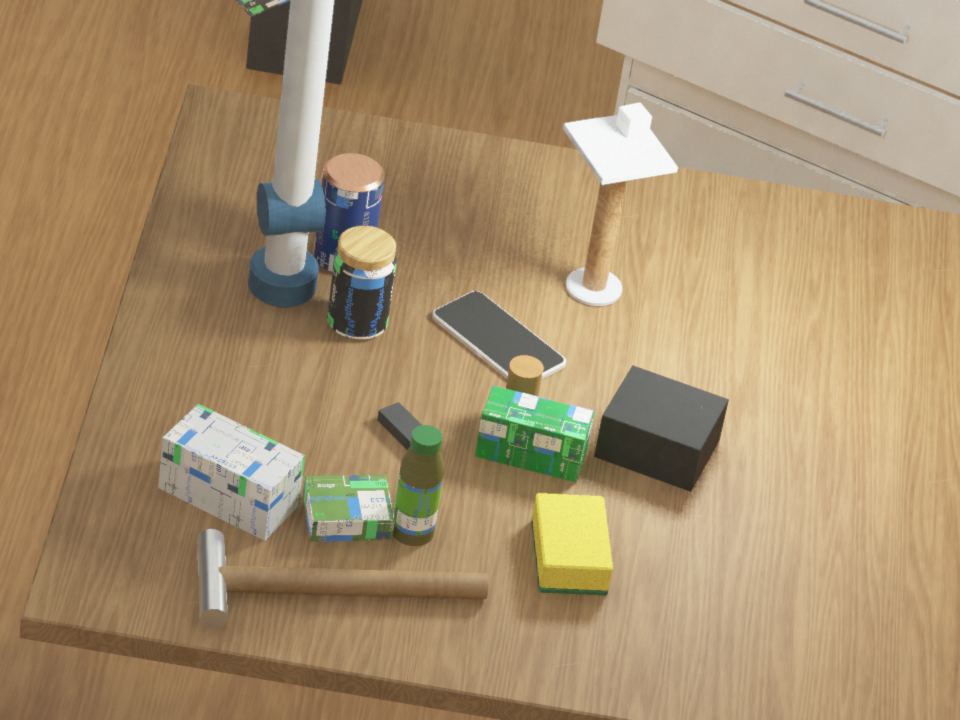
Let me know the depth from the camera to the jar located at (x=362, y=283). Along the camera's viewing axis, the jar located at (x=362, y=283) is 3.59m out.
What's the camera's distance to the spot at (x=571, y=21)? The spot at (x=571, y=21) sits 5.82m from the camera.
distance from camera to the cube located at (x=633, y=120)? The cube located at (x=633, y=120) has a depth from the camera of 3.63m.
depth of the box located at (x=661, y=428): The camera is separated from the box located at (x=661, y=428) by 3.51m.
